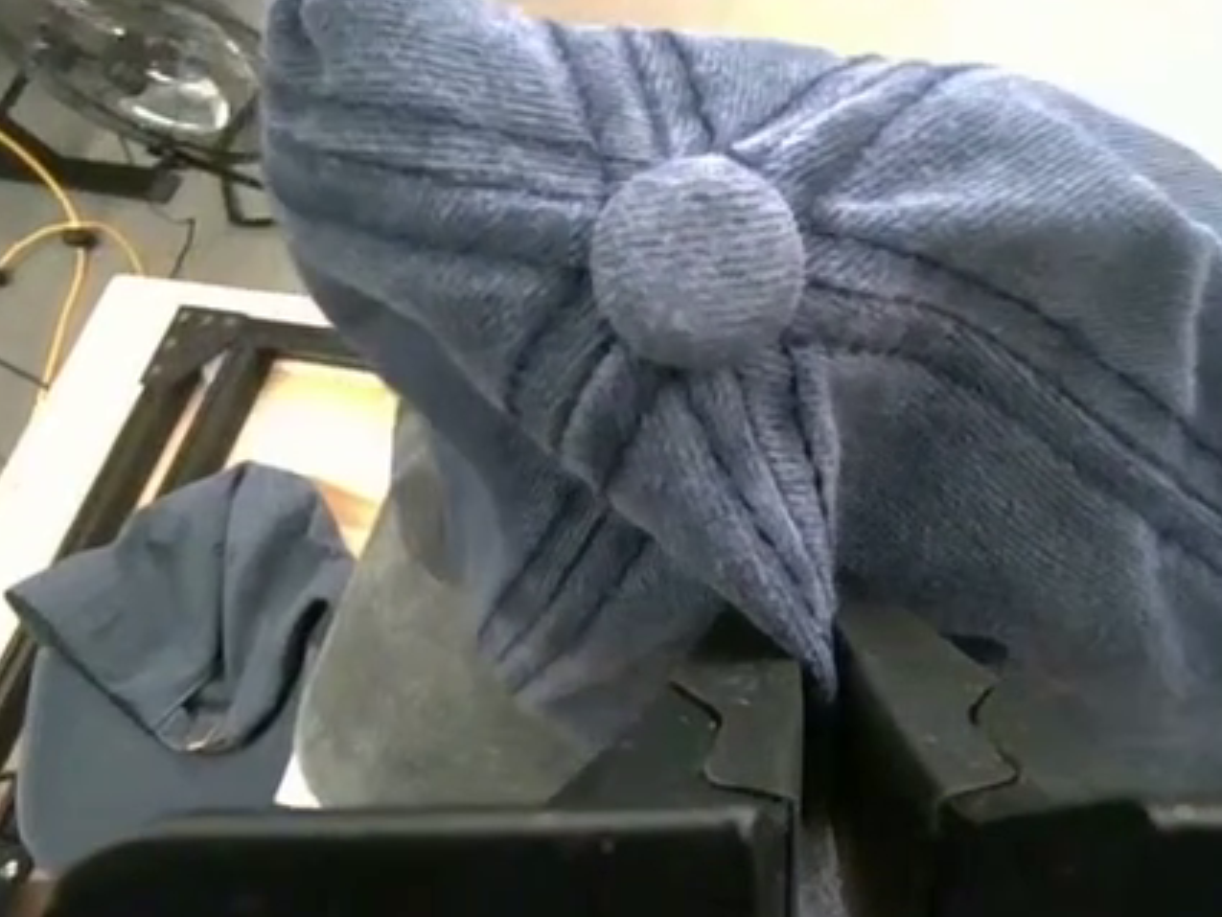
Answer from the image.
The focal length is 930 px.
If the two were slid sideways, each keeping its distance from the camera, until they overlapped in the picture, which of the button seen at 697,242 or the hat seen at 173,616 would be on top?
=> The button.
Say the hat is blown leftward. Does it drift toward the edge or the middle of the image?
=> The edge.
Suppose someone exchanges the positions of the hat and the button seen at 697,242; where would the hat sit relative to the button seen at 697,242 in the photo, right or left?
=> Right.
